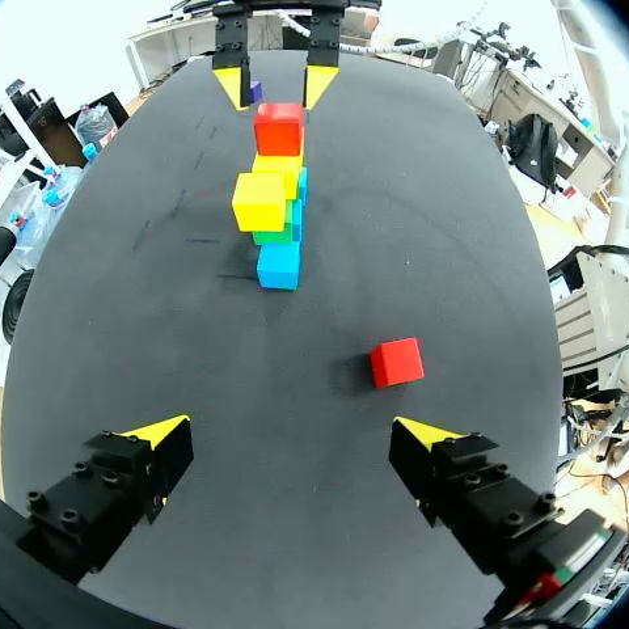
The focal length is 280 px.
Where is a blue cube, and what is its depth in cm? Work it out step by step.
Pixel: (279, 262)
Opposite edges: (278, 245), (278, 288)
Span in pixels = 288 - 245 = 43 px
True span ≈ 3.5 cm
Distance = focal length · true span / span in pixels = 280 · 3.5 / 43 = 22.8 cm
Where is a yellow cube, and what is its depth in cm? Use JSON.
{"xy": [258, 202], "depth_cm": 15.6}
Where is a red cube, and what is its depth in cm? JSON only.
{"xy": [396, 361], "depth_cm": 18.6}
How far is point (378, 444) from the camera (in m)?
0.193
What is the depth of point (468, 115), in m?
0.355
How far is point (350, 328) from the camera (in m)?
0.223
